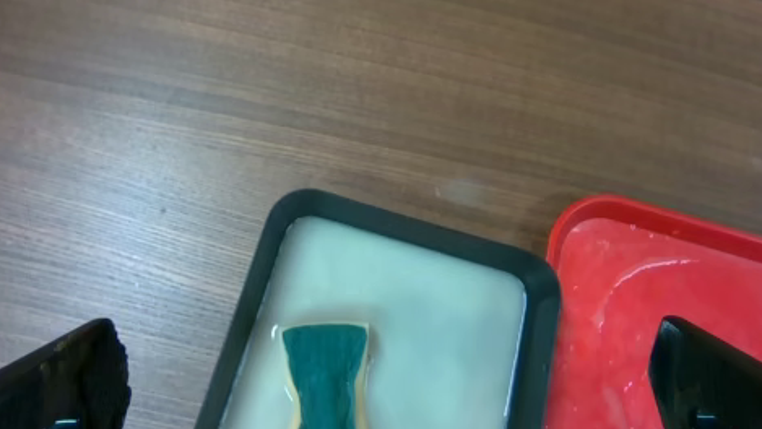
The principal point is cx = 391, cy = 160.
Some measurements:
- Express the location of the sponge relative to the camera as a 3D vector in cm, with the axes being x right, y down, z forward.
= (-3.7, 10.8, 30.6)
